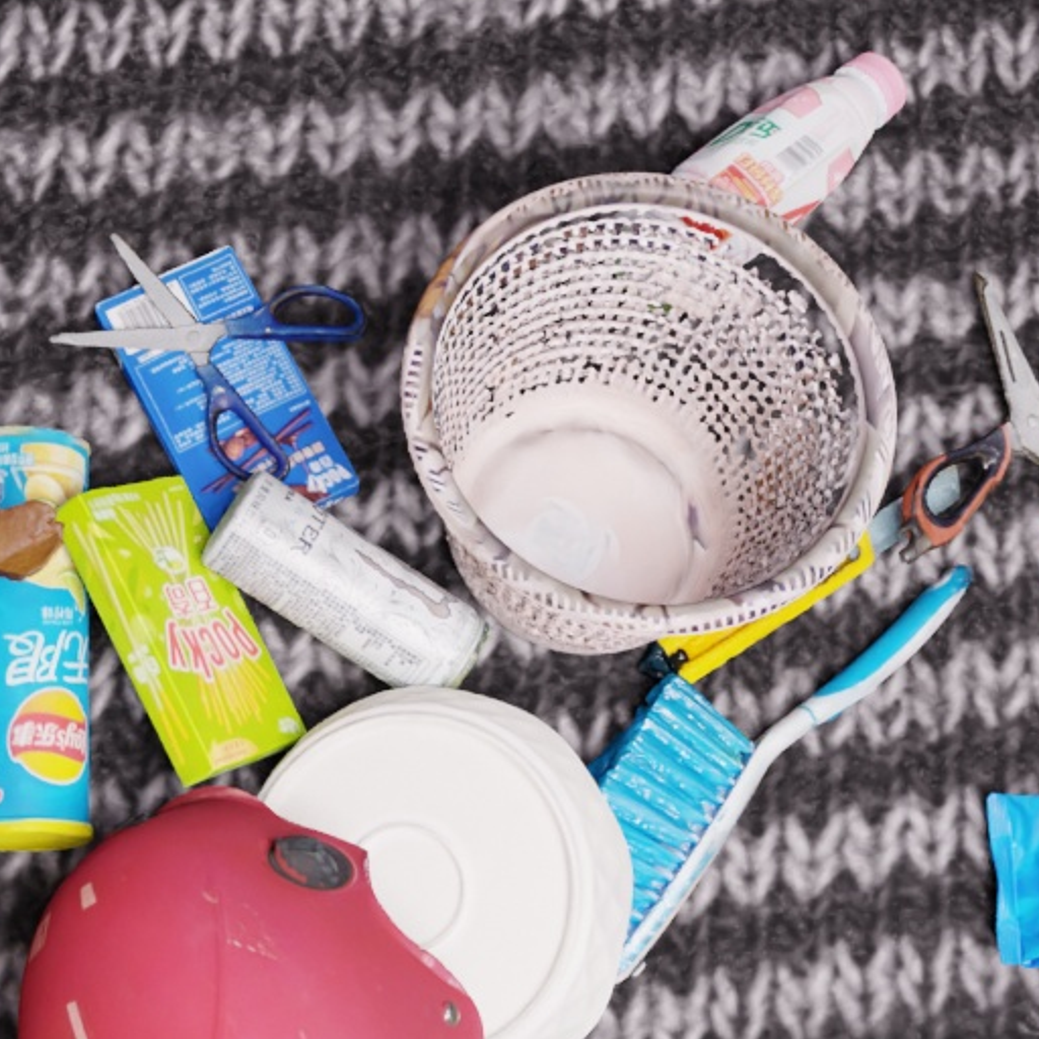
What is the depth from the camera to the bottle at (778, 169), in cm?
105.3
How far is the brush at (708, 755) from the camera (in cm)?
97.7
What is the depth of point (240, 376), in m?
1.01
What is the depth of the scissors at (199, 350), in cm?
100.5
